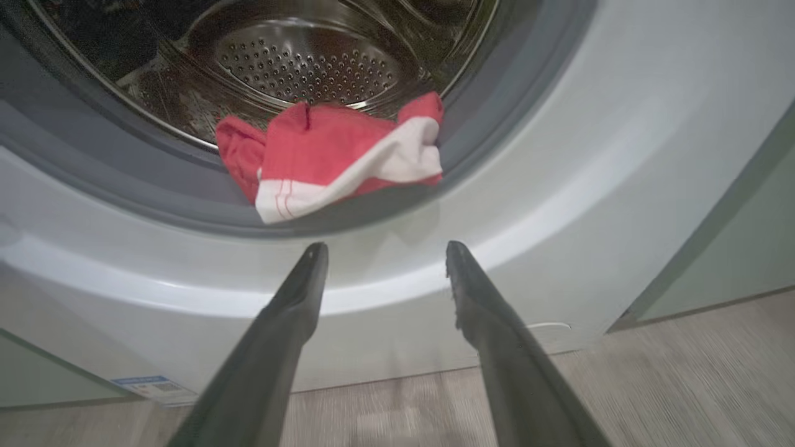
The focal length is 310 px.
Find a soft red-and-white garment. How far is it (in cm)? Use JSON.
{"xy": [348, 156], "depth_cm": 17.5}
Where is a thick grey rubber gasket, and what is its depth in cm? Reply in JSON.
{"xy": [111, 185], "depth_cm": 17.6}
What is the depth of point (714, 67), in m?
0.145
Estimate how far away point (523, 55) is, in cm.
14.7
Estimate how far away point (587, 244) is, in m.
0.233
